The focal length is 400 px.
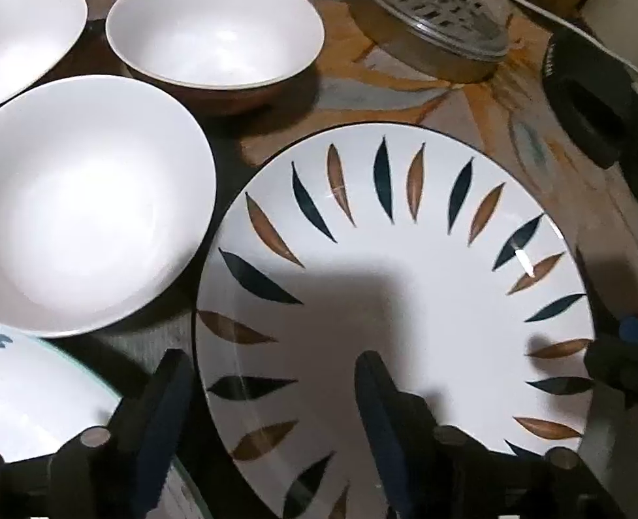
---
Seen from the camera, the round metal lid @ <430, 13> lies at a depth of twenty-five centimetres.
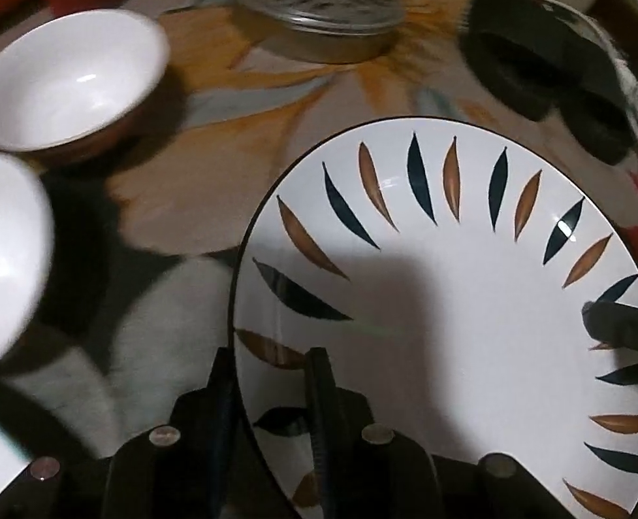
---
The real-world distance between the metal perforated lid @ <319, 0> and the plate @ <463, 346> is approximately twenty-four centimetres.
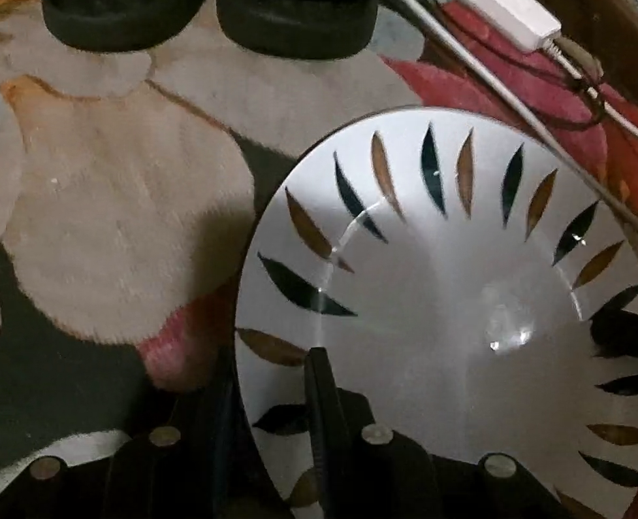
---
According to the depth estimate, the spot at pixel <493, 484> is six centimetres from the camera.
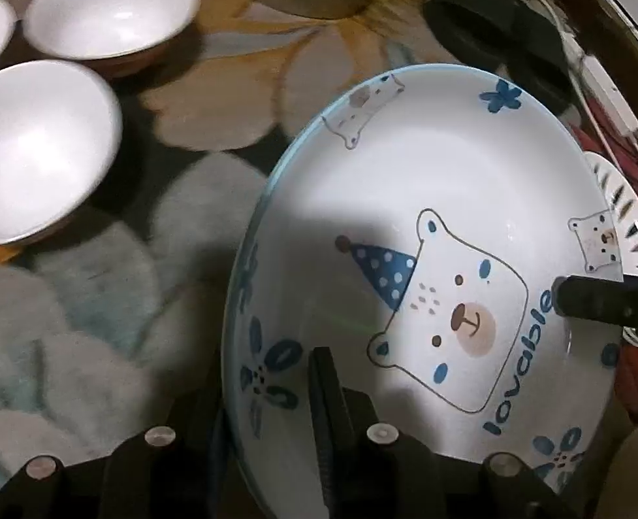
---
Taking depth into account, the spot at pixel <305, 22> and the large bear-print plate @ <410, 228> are twenty-five centimetres apart.
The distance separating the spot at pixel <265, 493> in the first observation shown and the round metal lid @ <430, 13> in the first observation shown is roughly thirty-one centimetres.
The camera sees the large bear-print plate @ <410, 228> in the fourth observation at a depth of fourteen centimetres.
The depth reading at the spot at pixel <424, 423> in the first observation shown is eight centimetres.
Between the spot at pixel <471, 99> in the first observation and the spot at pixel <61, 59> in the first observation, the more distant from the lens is the spot at pixel <471, 99> in the first observation.
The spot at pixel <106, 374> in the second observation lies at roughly sixteen centimetres from the camera.
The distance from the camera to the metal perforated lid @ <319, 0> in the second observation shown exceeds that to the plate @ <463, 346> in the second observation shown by eight centimetres.
